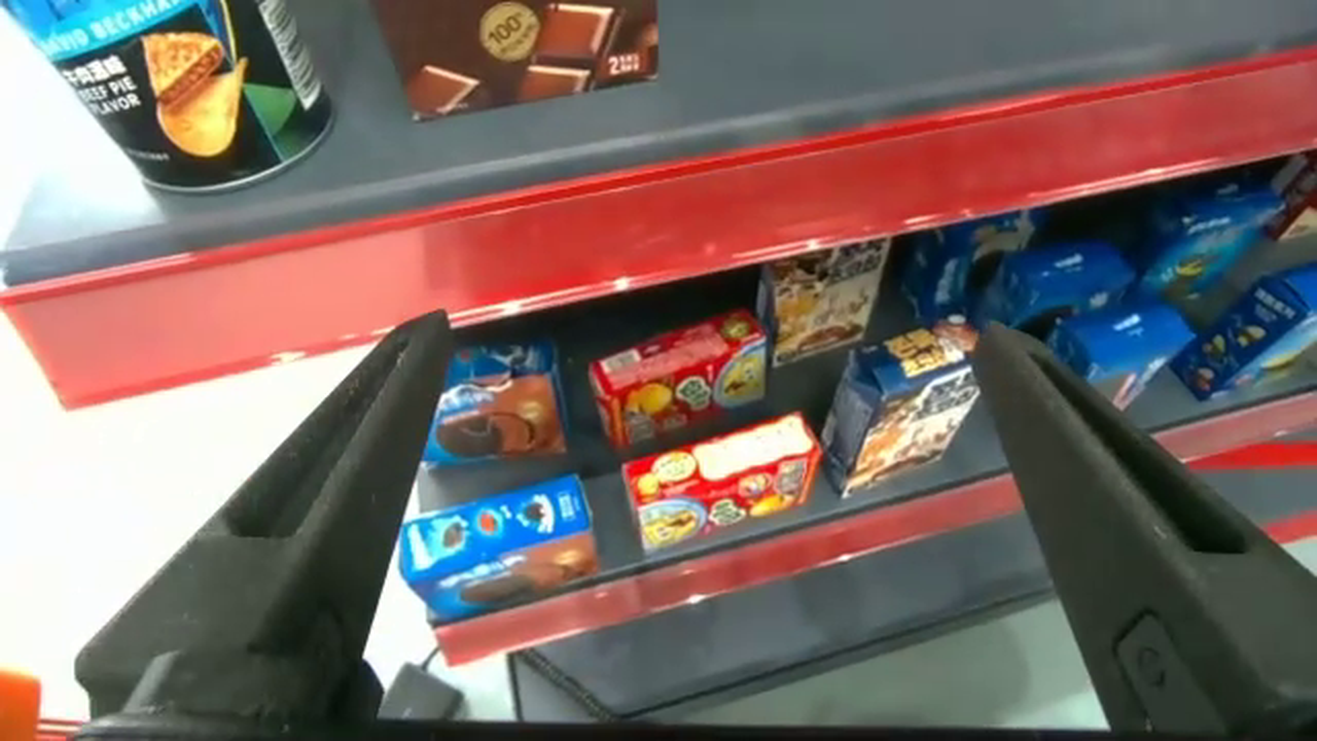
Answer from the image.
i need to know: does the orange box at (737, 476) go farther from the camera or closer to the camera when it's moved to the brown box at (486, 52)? closer
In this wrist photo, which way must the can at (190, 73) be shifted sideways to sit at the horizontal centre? right
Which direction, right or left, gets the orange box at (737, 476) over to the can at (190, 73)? left
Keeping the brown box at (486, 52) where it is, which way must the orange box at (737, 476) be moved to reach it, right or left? left
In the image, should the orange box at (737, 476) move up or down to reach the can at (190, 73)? up
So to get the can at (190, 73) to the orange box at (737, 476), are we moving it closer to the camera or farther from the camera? farther
